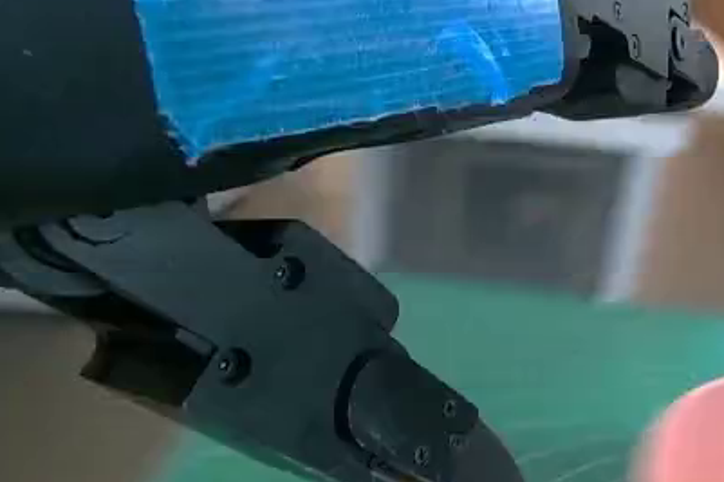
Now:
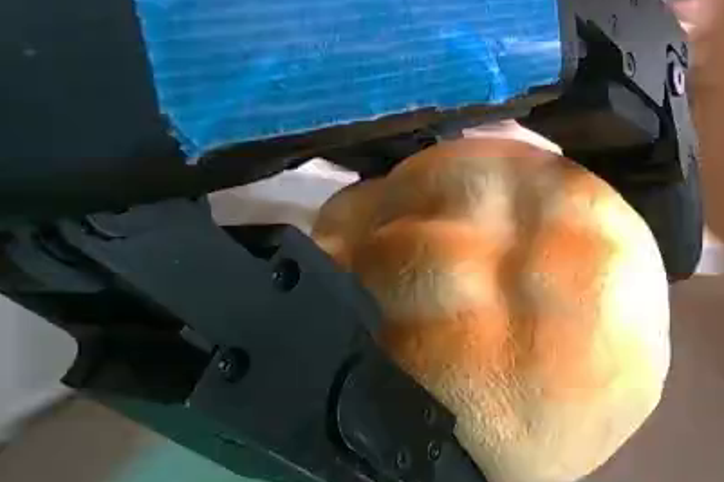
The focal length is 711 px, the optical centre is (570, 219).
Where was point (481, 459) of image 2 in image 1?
moved
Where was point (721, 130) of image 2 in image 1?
out of view
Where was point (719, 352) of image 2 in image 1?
out of view
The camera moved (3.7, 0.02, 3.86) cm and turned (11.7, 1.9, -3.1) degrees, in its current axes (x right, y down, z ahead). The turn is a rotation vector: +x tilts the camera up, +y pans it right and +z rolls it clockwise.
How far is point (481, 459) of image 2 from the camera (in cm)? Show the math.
Same point in image 1: it moved, so can't triangulate
Depth by eye ≈ 11.0 cm
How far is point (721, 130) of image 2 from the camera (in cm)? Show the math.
Same point in image 1: out of view, so can't triangulate
Depth by eye ≈ 369.7 cm
